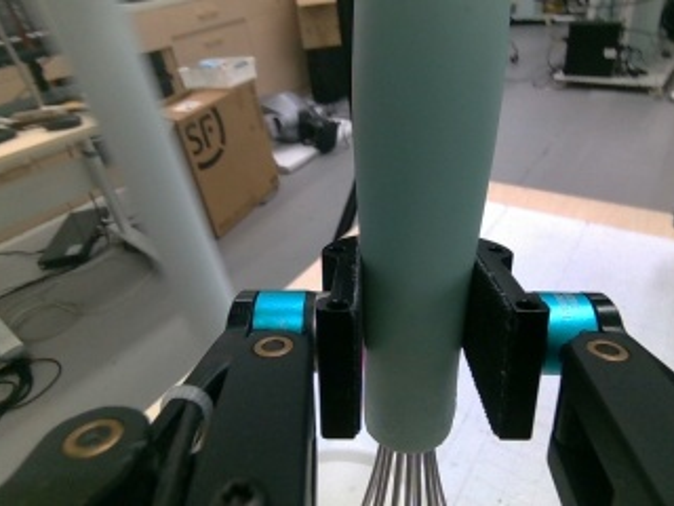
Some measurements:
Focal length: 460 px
Q: Compared with the pale green handle located at (426, 190), is the point at (618, 289) farther from the camera? Answer yes or no.
A: yes
Q: If you measured straight from the pale green handle located at (426, 190) to the point at (618, 289) with a ruler, what would you get (centimeters)? No need to be exact.
A: 58cm
Q: Can you tell how far the point at (102, 237) is from the camera (centimeters)? No need to be exact.
A: 216cm
